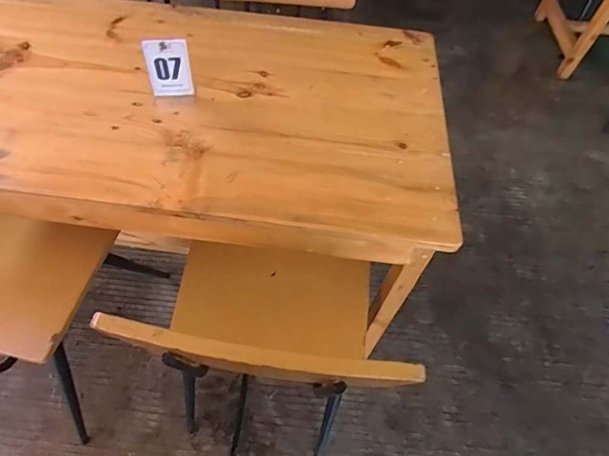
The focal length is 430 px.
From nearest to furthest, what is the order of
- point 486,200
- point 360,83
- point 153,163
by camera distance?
point 153,163, point 360,83, point 486,200

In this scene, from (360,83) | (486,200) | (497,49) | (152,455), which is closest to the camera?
(360,83)

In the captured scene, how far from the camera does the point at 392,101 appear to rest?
2.850ft

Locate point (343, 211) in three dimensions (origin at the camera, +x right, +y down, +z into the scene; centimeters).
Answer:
(6.2, -2.8, 72.6)

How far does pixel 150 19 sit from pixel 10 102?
36.2cm

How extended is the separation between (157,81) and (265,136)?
8.94 inches

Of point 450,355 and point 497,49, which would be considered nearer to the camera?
point 450,355

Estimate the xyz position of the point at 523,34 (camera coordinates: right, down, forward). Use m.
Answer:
(1.007, -0.905, 2.101)

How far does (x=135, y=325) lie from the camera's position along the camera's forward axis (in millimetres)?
504

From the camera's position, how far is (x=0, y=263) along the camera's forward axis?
3.089 ft

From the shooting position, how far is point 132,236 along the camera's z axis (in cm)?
127.2

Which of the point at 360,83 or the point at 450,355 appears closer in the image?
the point at 360,83

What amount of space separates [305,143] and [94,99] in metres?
0.417

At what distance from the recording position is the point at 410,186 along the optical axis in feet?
2.472

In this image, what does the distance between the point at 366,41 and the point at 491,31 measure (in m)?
1.357

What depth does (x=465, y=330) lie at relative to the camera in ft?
4.385

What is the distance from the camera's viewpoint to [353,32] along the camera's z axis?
991mm

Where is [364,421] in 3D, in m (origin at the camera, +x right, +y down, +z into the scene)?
(0.156, 0.523, 1.183)

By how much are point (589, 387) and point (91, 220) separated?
1417 mm

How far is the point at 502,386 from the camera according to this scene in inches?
50.19

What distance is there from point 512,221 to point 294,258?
3.289 ft

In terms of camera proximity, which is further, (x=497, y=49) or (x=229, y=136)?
(x=497, y=49)

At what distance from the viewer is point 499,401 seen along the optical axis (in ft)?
4.098
